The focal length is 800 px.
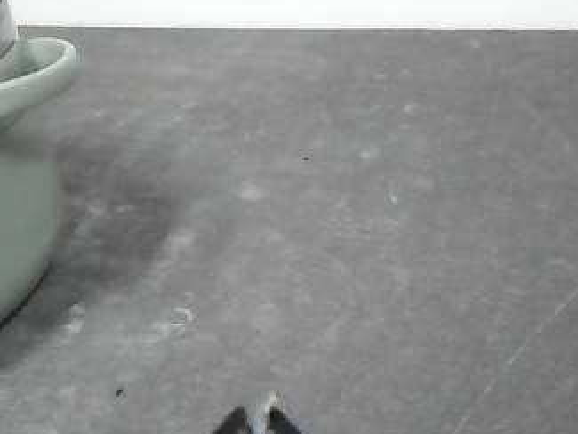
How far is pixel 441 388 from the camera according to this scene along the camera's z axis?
32.0cm

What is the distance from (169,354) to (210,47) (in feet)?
1.481

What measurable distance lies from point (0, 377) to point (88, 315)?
53 mm

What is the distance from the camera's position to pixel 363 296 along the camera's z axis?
0.380 m

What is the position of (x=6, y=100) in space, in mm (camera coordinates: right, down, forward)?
(-104, -43, 295)

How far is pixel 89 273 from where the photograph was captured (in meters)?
0.409

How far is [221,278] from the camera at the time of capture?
400 mm

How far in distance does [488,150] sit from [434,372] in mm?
229

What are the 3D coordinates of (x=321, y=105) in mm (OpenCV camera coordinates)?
(23, -82, 602)

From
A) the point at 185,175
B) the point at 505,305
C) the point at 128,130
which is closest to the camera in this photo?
the point at 505,305

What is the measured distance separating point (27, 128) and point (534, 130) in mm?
337

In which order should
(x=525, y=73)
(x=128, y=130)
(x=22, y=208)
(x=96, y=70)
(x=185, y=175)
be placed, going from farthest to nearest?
1. (x=96, y=70)
2. (x=525, y=73)
3. (x=128, y=130)
4. (x=185, y=175)
5. (x=22, y=208)

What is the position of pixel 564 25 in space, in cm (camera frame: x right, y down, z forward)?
(24.5, -16.9, 74.2)

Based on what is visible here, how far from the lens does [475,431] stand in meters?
0.298

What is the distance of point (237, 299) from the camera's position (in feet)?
1.258

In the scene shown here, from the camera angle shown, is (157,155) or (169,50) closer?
(157,155)

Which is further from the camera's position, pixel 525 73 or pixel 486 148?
pixel 525 73

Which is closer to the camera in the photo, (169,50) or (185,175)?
(185,175)

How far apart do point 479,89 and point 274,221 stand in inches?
9.51

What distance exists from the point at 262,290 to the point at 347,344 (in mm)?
60

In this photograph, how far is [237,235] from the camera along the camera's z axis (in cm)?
43.9

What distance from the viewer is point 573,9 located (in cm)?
73.3

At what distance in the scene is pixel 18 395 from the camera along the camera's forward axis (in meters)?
0.326
